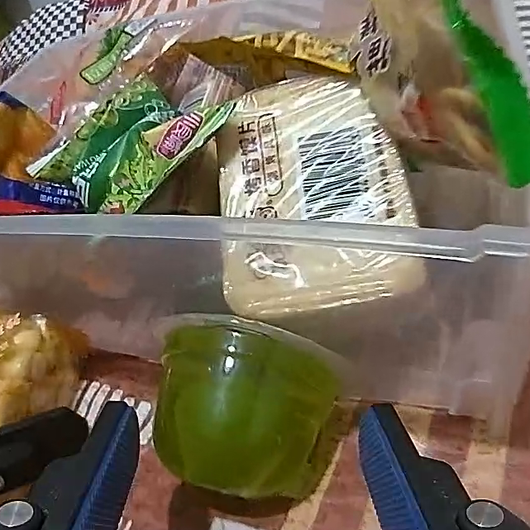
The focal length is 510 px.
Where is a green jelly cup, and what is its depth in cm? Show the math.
Location: (245, 414)
Edges: (229, 495), (270, 327)
Size in the image = sqrt((270 - 229)^2 + (495 - 327)^2) = 173 px
Actual size: about 4.4 cm
Depth = focal length * actual size / size in the image = 510 * 4.4 / 173 = 13.0 cm
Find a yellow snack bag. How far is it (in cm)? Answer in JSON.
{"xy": [5, 373], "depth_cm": 15.6}
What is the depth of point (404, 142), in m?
0.13
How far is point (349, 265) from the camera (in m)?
0.10
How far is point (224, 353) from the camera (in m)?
0.13
